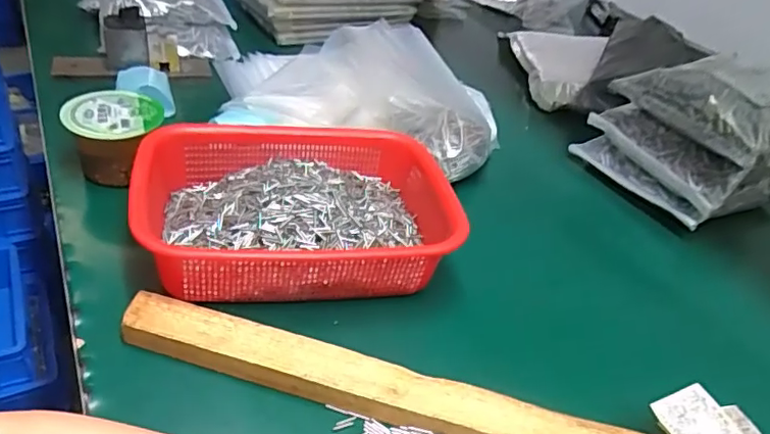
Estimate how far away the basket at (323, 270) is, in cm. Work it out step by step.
Edge pixels: (127, 216), (467, 216)
True span ≈ 32.8 cm
Span in the image = 467 - 127 = 340 px
Focal length ≈ 570 px
Distance from the camera = focal length · true span / span in the image = 570 · 32.8 / 340 = 55.0 cm
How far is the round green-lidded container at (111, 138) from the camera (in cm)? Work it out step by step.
Edge pixels: (59, 121), (164, 121)
True span ≈ 11.2 cm
Span in the image = 164 - 59 = 105 px
Distance from the camera = focal length · true span / span in the image = 570 · 11.2 / 105 = 60.8 cm
